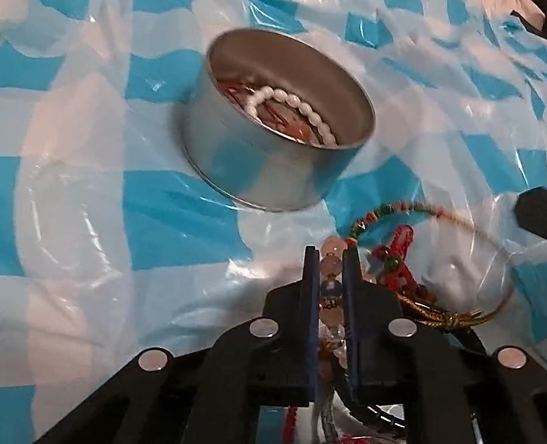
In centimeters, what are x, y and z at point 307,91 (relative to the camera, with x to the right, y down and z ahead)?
(2.1, -8.4, 21.9)

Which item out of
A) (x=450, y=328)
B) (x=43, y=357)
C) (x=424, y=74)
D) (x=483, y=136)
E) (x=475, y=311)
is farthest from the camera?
(x=424, y=74)

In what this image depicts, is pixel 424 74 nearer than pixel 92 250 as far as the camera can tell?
No

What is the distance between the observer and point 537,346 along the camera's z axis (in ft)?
0.519

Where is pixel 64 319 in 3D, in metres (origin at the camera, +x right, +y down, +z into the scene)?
(-0.092, 0.045, 0.134)

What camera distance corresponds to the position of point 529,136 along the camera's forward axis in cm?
24.8

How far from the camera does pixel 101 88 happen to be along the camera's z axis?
0.167 meters

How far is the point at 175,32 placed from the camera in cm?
23.0

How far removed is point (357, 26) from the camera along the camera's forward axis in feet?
1.080

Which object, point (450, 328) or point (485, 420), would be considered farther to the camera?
point (450, 328)

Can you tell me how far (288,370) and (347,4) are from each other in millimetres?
377

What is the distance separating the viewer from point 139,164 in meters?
0.168

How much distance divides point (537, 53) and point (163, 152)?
733mm

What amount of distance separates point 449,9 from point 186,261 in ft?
1.662

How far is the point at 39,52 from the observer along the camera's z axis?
191 millimetres

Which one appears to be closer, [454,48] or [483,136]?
[483,136]

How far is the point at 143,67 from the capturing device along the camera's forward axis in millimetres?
209

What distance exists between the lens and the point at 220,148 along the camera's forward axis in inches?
6.34

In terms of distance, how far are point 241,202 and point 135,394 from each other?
12.5cm

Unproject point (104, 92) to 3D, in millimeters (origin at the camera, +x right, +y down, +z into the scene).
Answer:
(-93, -64, 168)

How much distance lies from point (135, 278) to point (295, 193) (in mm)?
88

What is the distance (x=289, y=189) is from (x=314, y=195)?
0.019 metres

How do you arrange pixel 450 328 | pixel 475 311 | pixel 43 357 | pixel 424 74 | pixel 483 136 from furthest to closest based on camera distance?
pixel 424 74, pixel 483 136, pixel 475 311, pixel 450 328, pixel 43 357
